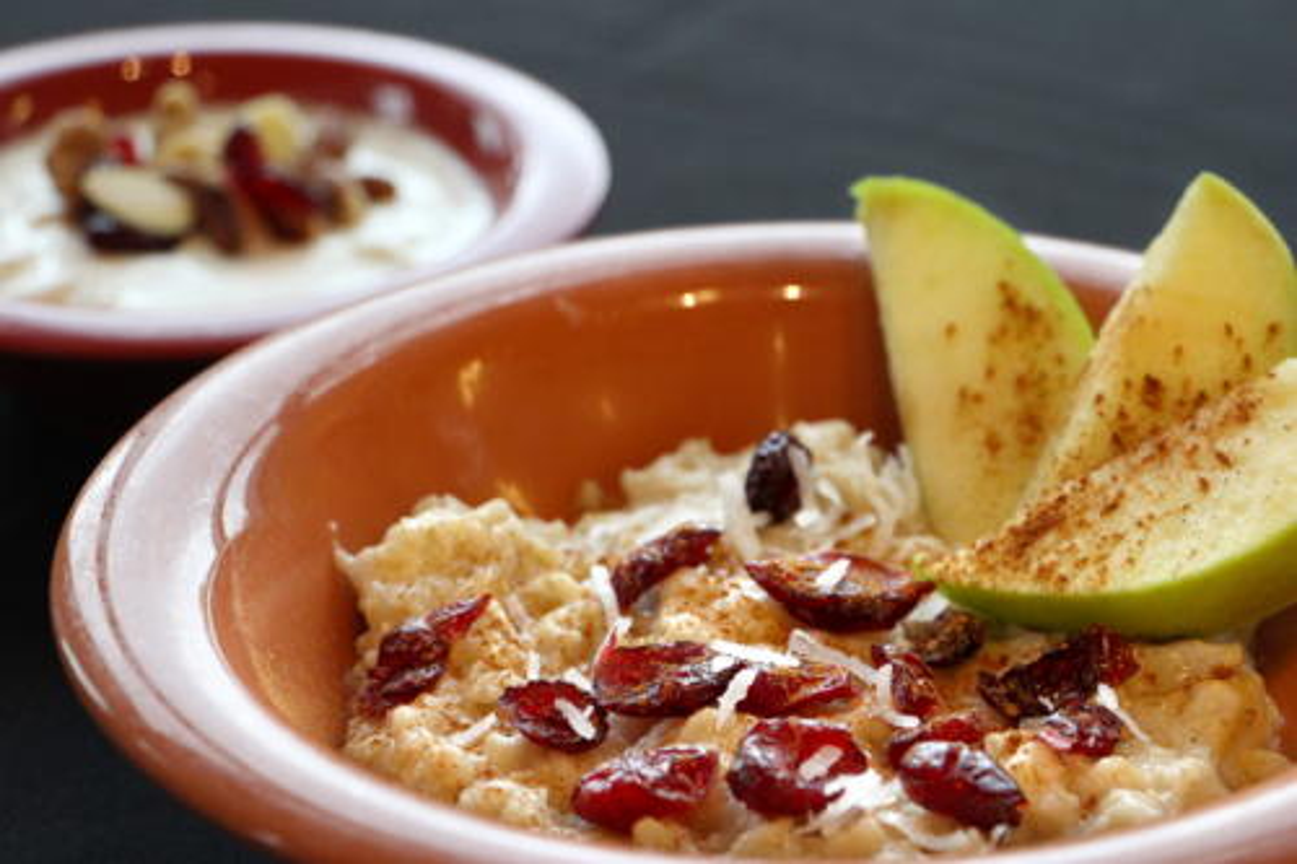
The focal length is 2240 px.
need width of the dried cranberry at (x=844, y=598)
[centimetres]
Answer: 0.8 centimeters
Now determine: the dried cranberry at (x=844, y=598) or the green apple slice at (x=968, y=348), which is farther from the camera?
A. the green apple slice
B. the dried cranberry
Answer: A
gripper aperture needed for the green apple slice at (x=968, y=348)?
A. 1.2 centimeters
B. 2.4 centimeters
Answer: B
